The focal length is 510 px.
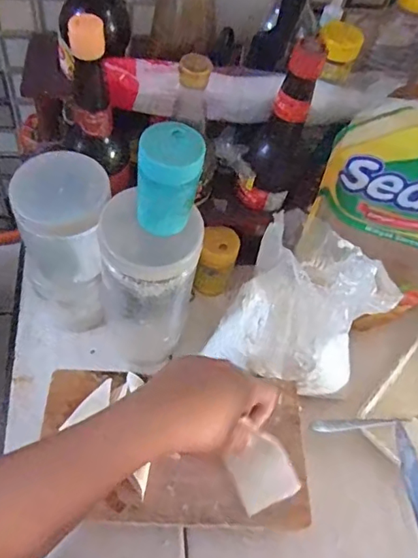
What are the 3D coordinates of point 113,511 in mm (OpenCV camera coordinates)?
(-84, 201, 461)

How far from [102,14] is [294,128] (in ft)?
0.738

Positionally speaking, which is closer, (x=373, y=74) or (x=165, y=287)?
(x=165, y=287)

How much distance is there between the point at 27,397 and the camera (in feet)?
1.833

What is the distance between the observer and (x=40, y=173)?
443 millimetres

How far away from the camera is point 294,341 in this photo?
1.660 ft

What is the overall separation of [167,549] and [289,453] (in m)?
0.149

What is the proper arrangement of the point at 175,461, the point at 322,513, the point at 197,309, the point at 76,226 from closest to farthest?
the point at 76,226, the point at 175,461, the point at 322,513, the point at 197,309

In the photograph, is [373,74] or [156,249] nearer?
[156,249]

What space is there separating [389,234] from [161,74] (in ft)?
0.904

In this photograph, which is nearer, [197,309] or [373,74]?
[373,74]

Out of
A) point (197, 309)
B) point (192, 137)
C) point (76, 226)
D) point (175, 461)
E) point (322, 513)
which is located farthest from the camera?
point (197, 309)

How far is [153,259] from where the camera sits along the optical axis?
449 mm

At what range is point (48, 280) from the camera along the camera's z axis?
21.10 inches

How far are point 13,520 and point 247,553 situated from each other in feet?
0.820

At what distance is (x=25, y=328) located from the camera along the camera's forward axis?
0.586m

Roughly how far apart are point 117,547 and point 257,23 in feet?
1.794

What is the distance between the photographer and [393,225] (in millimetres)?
505

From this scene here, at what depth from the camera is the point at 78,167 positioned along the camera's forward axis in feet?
1.486

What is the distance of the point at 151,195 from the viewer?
15.40 inches

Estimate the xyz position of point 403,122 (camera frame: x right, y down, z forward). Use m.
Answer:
(0.168, -0.136, 0.440)

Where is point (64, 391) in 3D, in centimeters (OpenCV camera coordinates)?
(-14.1, 10.8, 49.9)

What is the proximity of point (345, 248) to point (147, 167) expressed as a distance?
240 millimetres
